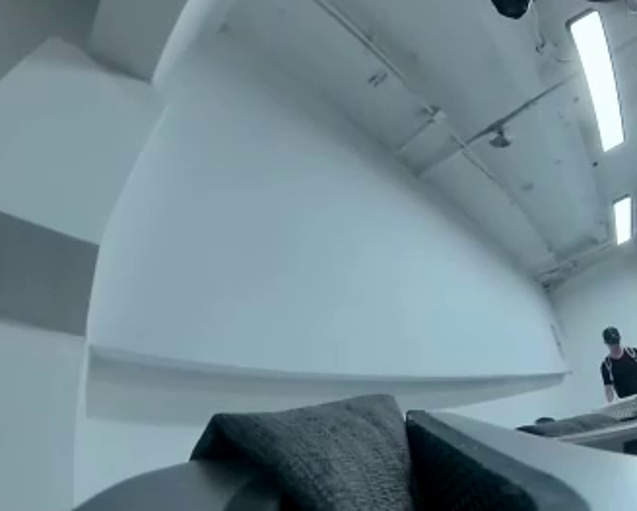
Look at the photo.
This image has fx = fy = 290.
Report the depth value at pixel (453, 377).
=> 1369 millimetres.
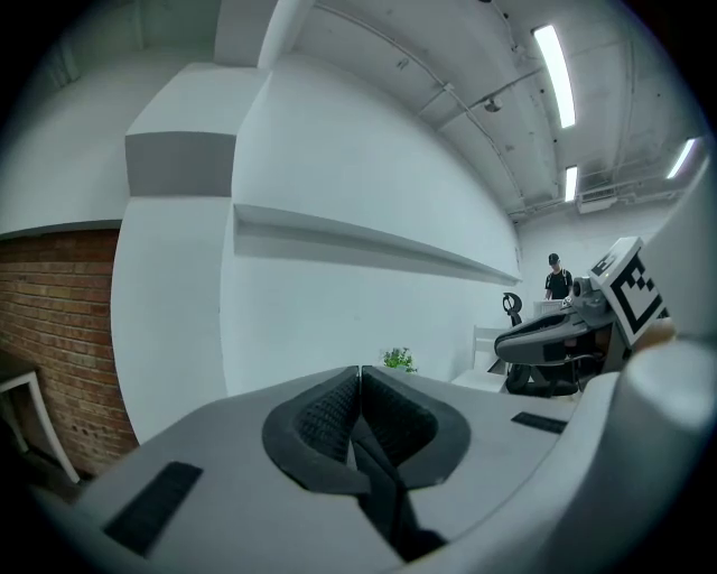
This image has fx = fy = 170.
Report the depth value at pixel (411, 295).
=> 1133 millimetres.
